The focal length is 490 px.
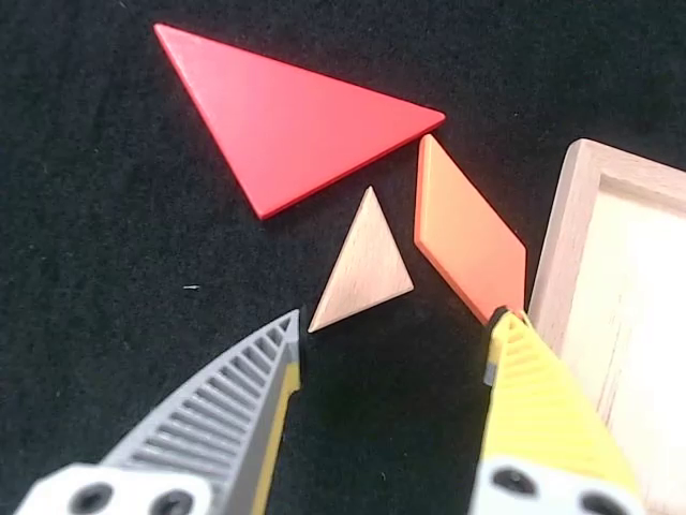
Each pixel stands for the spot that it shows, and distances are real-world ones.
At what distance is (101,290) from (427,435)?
0.354 feet

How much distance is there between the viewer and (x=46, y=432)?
140 mm

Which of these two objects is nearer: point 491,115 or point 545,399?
point 545,399

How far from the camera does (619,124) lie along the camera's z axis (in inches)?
6.65

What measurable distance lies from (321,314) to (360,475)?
0.162ft

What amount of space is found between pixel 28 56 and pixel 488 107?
0.484ft

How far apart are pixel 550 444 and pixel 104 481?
74 mm

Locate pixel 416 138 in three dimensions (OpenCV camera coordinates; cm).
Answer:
(2.8, -3.8, 16.3)

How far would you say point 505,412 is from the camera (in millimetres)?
99

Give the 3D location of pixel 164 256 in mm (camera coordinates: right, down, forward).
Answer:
(-51, 2, 148)

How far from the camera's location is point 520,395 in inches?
4.08

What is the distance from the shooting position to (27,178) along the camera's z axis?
0.480ft

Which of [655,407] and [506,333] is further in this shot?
[655,407]

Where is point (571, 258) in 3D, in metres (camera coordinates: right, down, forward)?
(0.079, 0.002, 0.162)

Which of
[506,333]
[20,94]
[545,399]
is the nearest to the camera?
[545,399]

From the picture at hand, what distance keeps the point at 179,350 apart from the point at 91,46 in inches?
3.87

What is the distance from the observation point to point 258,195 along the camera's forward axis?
0.502 feet

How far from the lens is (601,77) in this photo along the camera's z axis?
170 millimetres

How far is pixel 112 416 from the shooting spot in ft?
0.465

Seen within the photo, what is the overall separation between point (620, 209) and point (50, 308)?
7.23 inches

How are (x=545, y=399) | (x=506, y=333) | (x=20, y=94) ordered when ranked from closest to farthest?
(x=545, y=399), (x=506, y=333), (x=20, y=94)

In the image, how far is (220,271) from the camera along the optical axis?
149mm

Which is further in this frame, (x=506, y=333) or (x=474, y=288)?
(x=474, y=288)
